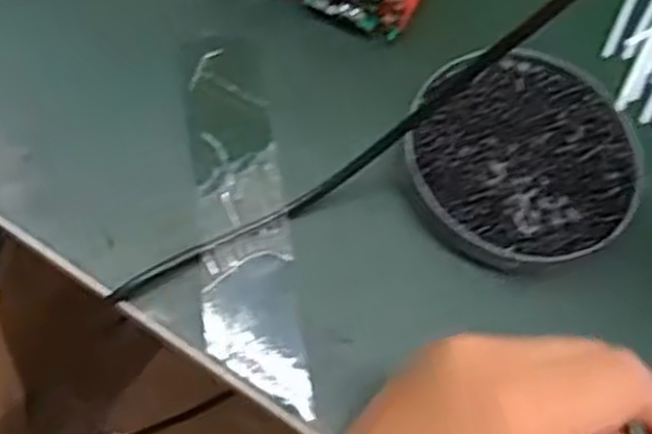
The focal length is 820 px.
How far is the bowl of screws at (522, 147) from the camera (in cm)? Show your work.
Opposite edges: (440, 239), (611, 101)
Actual span ≈ 11.2 cm
Span in the image = √((611 - 440)² + (239 - 101)²) = 220 px
Depth = focal length · actual span / span in the image = 820 · 11.2 / 220 = 41.7 cm
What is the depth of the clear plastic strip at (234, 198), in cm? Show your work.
Opposite edges: (224, 40), (276, 405)
Actual span ≈ 18.6 cm
Span in the image = √((276 - 224)² + (405 - 40)²) = 369 px
Depth = focal length · actual span / span in the image = 820 · 18.6 / 369 = 41.3 cm
